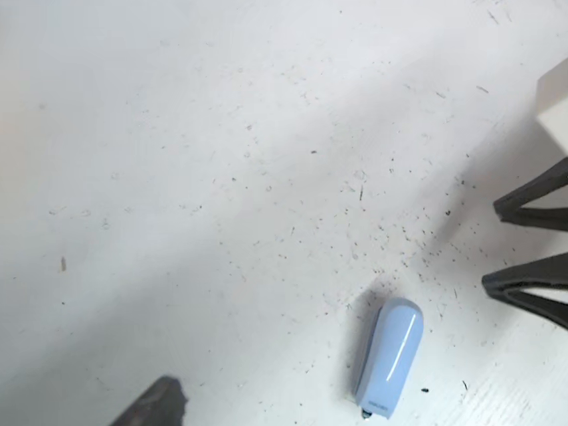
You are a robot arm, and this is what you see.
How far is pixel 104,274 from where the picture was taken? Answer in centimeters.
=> 30.2
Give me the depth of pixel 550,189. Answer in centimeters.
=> 24.2
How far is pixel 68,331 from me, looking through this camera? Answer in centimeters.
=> 29.0
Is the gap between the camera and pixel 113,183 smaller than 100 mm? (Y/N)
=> N
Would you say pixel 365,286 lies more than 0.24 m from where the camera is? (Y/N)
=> Y
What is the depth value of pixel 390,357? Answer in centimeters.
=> 26.1
